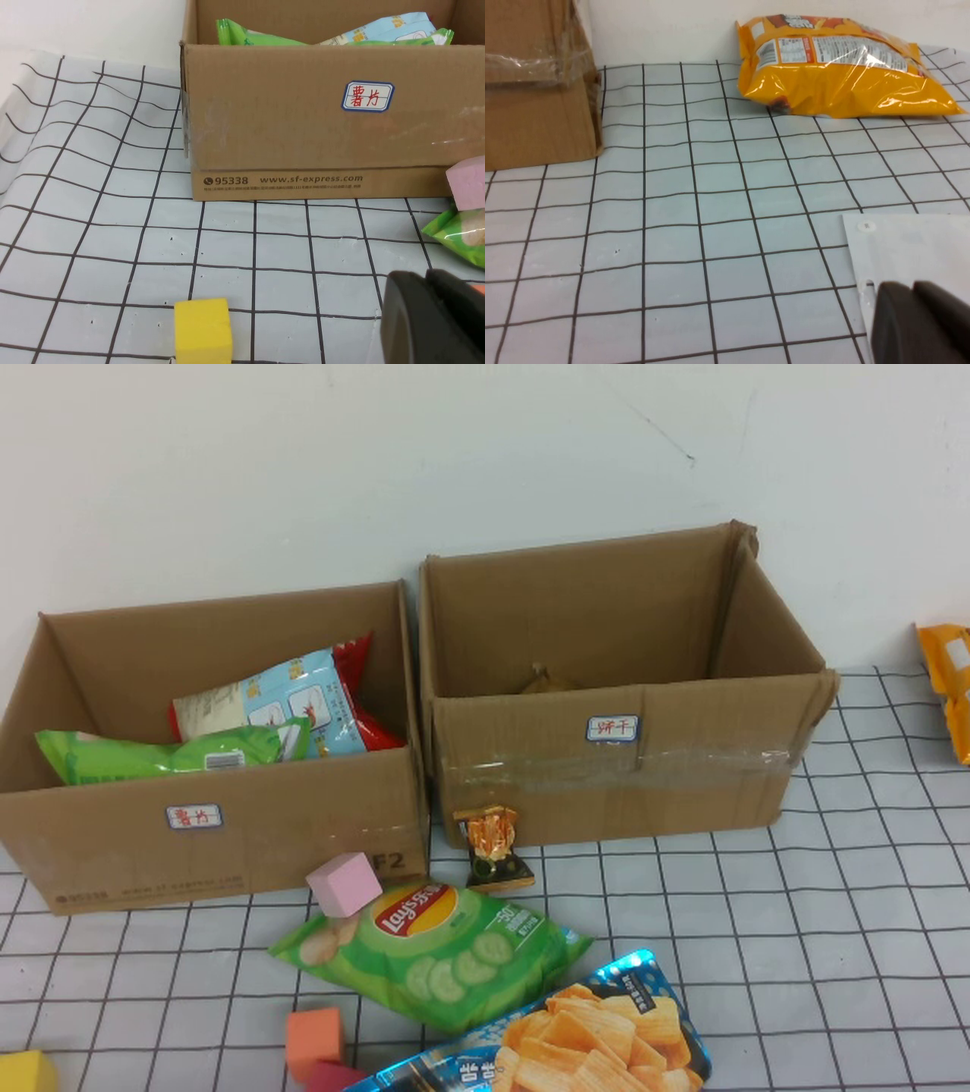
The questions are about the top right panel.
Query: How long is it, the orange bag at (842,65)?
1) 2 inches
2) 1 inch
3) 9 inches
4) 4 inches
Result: 3) 9 inches
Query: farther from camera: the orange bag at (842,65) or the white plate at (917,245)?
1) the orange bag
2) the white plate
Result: 1) the orange bag
